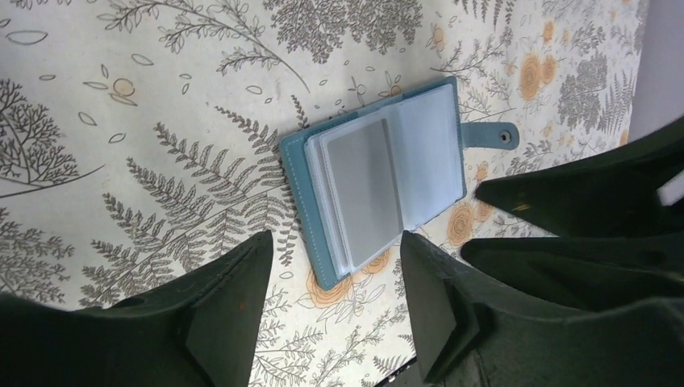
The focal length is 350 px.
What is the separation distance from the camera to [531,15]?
332mm

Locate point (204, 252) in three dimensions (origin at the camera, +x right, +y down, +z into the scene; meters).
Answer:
(-0.072, 0.029, 0.178)

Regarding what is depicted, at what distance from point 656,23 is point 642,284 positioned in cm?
63.4

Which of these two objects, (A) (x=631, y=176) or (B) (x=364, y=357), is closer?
(A) (x=631, y=176)

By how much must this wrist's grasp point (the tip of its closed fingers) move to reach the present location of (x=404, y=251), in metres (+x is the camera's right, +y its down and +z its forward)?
(0.027, 0.003, -0.007)

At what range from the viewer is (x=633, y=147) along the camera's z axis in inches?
7.15

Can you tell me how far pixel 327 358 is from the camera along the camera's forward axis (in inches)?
9.68

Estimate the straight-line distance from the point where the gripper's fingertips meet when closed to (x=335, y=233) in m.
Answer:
0.067

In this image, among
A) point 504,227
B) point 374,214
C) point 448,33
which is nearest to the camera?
point 374,214

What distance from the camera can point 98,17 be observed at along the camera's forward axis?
0.136 m

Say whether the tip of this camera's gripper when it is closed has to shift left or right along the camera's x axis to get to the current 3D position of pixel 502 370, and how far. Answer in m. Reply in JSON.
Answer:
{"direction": "right", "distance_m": 0.030}

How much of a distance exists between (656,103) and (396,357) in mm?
616

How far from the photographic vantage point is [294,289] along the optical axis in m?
0.217

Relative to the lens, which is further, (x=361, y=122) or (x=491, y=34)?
(x=491, y=34)

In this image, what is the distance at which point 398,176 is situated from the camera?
24.1 centimetres

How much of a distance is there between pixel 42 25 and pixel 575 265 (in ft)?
0.766

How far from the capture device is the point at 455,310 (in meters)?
0.082

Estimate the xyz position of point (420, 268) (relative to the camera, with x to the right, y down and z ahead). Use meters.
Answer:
(0.025, 0.023, 0.115)

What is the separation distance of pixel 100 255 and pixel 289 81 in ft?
0.407

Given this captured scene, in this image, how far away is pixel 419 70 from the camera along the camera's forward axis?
251 mm

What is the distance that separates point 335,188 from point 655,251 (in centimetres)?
14.9

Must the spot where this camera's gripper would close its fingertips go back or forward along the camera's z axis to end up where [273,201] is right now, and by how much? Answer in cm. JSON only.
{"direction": "forward", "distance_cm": 4.8}

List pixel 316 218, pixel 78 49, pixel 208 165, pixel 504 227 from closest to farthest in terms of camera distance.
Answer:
pixel 78 49
pixel 208 165
pixel 316 218
pixel 504 227

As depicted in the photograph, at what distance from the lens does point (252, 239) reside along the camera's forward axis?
129 millimetres

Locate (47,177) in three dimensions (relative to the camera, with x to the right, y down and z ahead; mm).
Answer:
(-116, -8, 135)

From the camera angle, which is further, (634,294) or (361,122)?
(361,122)

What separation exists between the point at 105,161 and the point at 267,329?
128 millimetres
